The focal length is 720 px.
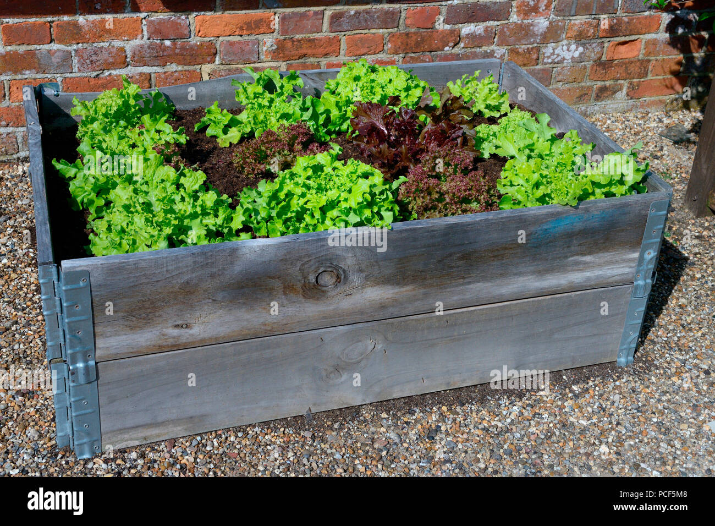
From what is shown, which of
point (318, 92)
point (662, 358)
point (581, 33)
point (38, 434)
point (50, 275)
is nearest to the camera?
point (50, 275)

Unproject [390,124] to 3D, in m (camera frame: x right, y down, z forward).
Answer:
(0.16, -0.69, 3.58)

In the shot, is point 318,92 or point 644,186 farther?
point 318,92

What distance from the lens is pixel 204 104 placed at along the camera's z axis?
4035 millimetres

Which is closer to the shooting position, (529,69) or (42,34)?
(42,34)

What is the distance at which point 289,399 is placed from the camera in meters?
2.92

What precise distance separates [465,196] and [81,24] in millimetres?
2651

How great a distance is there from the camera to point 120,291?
246cm

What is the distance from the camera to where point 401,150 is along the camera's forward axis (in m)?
3.42

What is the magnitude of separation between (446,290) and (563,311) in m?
0.59

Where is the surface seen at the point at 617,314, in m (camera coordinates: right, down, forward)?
(1.15, 0.23, 3.19)

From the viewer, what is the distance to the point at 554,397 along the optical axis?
314cm

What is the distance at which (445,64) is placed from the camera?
4.33 metres

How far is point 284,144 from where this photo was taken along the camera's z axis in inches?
135

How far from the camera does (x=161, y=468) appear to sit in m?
2.73

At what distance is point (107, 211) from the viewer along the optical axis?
3004 mm

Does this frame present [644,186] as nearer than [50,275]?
No

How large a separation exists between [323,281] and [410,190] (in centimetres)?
63

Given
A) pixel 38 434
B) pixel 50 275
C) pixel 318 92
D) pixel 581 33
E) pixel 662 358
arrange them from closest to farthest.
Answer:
pixel 50 275 < pixel 38 434 < pixel 662 358 < pixel 318 92 < pixel 581 33

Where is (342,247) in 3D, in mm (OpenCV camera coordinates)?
(-53, -56, 2645)

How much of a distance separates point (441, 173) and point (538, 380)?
102cm

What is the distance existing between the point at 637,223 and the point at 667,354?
0.80 metres
